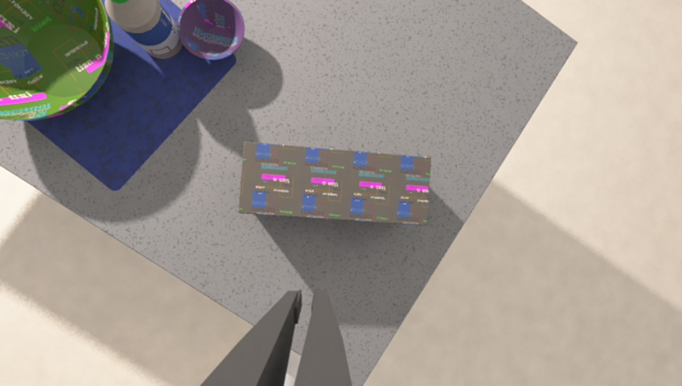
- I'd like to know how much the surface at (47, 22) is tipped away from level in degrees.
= 44
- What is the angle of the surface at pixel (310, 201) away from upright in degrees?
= 90
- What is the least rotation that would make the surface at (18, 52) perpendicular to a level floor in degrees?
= 45
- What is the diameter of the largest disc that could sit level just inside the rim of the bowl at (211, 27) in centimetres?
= 8.4
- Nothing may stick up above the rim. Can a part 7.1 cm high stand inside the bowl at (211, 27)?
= Nope
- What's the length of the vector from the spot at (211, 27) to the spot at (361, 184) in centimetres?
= 33.2
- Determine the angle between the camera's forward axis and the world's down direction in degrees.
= 6
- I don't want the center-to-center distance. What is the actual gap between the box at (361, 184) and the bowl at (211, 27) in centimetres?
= 13.2
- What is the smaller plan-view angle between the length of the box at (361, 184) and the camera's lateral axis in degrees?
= 4
